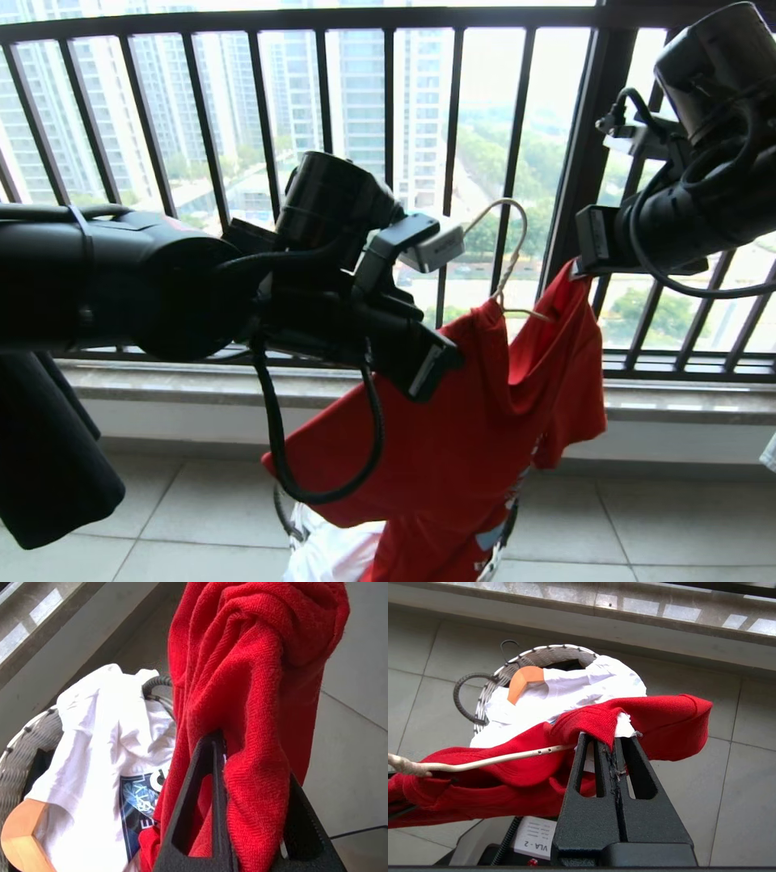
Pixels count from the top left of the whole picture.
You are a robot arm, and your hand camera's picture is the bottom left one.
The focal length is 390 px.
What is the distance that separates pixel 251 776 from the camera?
0.298ft

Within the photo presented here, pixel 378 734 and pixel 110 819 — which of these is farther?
pixel 378 734

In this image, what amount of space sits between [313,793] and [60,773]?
557 mm

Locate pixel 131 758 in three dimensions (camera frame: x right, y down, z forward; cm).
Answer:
(-8.9, 4.5, 56.1)

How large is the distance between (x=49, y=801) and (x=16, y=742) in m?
0.10

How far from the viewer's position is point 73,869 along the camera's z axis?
1.662ft

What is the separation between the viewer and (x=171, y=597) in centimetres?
105.7

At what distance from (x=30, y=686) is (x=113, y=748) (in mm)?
323

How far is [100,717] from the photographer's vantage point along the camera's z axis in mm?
559

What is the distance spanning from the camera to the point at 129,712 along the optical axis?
0.55 meters

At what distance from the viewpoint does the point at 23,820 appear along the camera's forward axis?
0.52 meters

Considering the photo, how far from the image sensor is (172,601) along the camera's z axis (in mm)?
1060

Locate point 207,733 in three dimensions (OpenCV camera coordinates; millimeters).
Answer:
(4, 2, 115)

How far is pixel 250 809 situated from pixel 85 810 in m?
0.49

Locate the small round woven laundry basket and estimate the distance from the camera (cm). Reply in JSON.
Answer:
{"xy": [7, 795], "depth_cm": 57.0}

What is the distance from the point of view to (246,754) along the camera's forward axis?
0.09 m

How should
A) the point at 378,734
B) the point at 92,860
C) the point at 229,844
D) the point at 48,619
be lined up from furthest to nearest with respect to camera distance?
the point at 378,734 > the point at 48,619 > the point at 92,860 > the point at 229,844

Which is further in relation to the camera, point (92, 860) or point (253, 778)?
point (92, 860)
